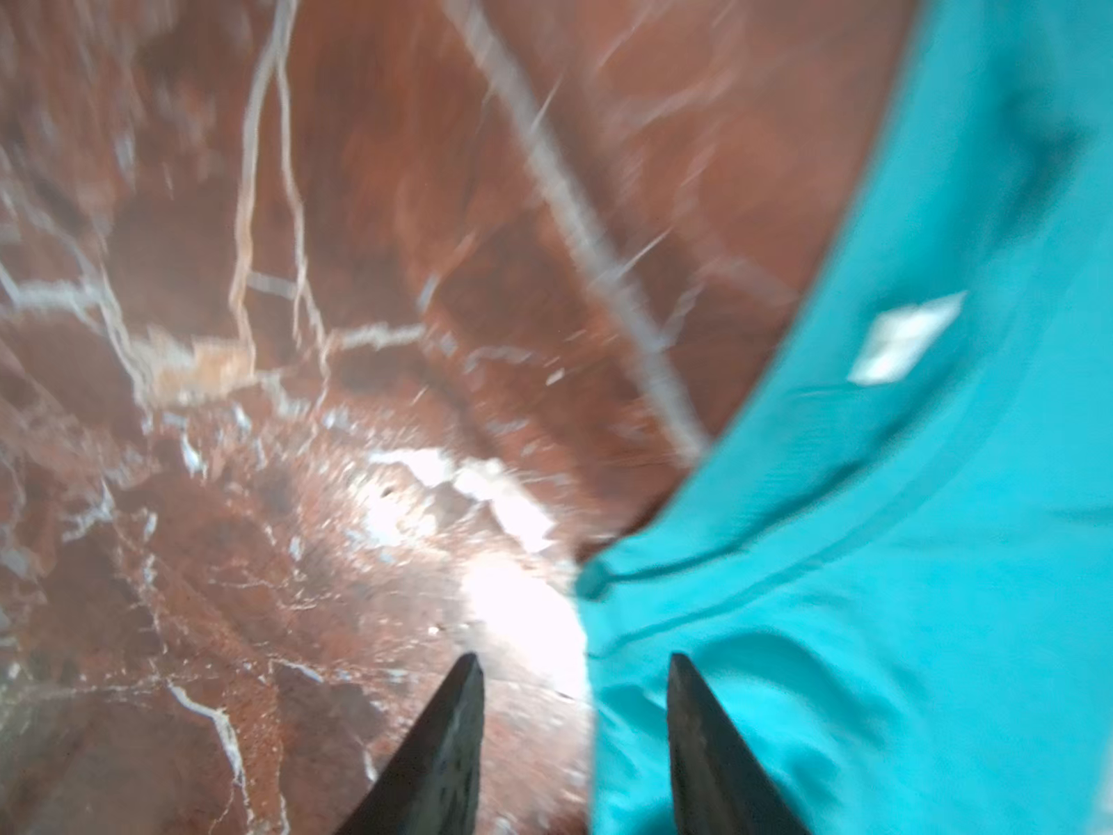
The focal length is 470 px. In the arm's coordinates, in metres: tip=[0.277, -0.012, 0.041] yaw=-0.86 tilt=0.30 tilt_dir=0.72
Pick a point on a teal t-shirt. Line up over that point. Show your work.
Teal t-shirt: pixel (956, 579)
Where the gripper would land: (568, 573)
Offset right in the image ~ 0.113 m
Offset up in the image ~ -0.001 m
Image right, in the arm's axes = (cos(yaw), sin(yaw)) = (cos(-0.86), sin(-0.86)) = (0.652, -0.758)
Image up, in the arm's axes = (-sin(yaw), cos(yaw)) = (0.758, 0.652)
Move = offset right * image right + offset up * image up = 0.113 * (0.652, -0.758) + (-0.001) * (0.758, 0.652) = (0.073, -0.086) m
Target = tip + move = (0.277, -0.012) + (0.073, -0.086) = (0.350, -0.098) m
Distance to move = sqrt(0.073**2 + (-0.086)**2) = 0.113 m
Already lined up (within 0.02 m)? 0.113 >= 0.02, so no
